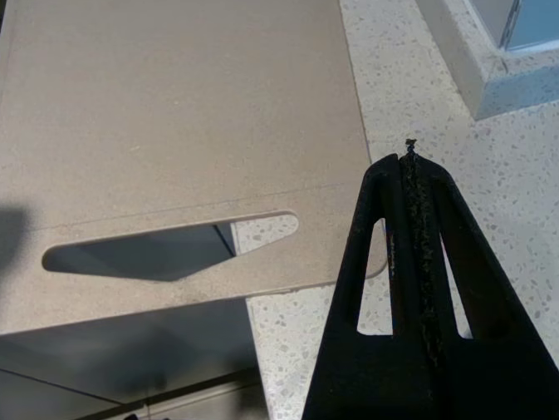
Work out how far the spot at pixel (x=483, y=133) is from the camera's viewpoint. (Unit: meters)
Around 0.342m.

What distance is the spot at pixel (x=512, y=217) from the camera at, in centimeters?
Around 31.4cm.

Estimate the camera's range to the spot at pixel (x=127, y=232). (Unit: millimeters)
Around 347mm.

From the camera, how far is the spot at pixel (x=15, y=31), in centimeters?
Around 44.0cm.

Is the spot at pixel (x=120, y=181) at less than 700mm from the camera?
Yep.

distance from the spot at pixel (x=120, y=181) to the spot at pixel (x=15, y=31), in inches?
Around 6.9in.

